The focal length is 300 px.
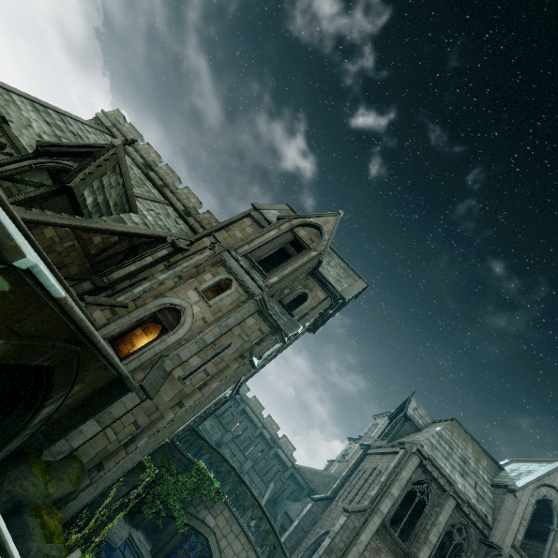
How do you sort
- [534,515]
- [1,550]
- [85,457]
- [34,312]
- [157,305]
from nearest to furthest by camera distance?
[34,312], [1,550], [85,457], [157,305], [534,515]

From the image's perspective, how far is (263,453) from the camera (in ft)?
117

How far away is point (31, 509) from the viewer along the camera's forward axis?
9.61 m

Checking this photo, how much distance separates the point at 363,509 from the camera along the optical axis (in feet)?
61.8

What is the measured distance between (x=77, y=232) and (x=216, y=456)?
1368cm

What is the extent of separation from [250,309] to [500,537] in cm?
2202

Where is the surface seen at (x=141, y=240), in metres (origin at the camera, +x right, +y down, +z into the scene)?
(-8.59, -2.38, 18.77)

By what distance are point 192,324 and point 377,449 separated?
2077 cm

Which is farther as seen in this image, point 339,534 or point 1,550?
point 339,534

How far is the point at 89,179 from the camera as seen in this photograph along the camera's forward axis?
47.0 feet

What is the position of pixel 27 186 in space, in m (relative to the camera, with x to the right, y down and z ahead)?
(-12.42, -4.57, 14.94)

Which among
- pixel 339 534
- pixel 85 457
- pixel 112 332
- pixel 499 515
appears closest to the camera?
pixel 85 457

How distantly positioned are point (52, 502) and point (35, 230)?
35.3ft

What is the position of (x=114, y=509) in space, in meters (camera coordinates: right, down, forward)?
(-7.00, 9.85, 12.72)

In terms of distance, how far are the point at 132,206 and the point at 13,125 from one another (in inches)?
297

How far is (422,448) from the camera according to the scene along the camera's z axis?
21.3 m

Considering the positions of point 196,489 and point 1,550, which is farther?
point 196,489

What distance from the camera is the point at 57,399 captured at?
9.05 meters

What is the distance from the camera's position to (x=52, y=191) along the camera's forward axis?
1344cm

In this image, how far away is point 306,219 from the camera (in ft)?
69.9

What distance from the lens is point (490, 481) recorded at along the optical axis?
23162mm

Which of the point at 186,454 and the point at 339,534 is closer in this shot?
the point at 186,454

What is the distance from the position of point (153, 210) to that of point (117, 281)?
6.40 metres
